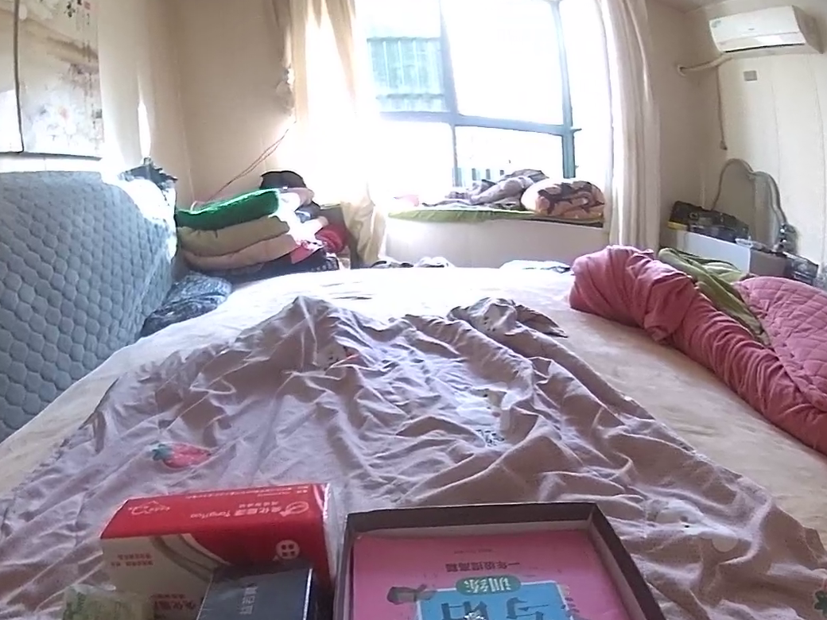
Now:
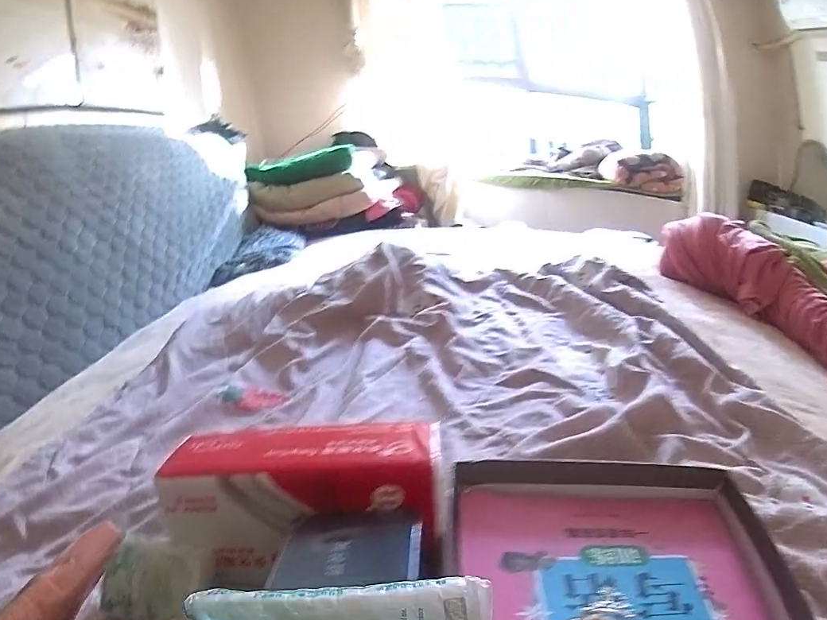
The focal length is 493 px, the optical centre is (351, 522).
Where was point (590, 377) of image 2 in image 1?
[485, 420]
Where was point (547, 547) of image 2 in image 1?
[429, 581]
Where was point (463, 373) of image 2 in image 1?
[368, 425]
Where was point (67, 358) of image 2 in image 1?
[10, 413]
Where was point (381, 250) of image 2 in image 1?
[297, 305]
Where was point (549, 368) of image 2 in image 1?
[446, 415]
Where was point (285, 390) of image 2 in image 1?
[208, 446]
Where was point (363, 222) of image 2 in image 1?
[287, 265]
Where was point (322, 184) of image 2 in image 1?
[248, 228]
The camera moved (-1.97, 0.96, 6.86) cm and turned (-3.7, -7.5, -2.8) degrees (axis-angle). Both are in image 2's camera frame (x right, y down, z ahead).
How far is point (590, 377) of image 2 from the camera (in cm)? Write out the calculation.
Same point in image 1: (485, 420)
Lens distortion: too large to triangulate
Depth ≈ 51.2 cm
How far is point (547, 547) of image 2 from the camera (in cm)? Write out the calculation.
Same point in image 1: (429, 581)
Lens distortion: too large to triangulate
Depth ≈ 30.3 cm
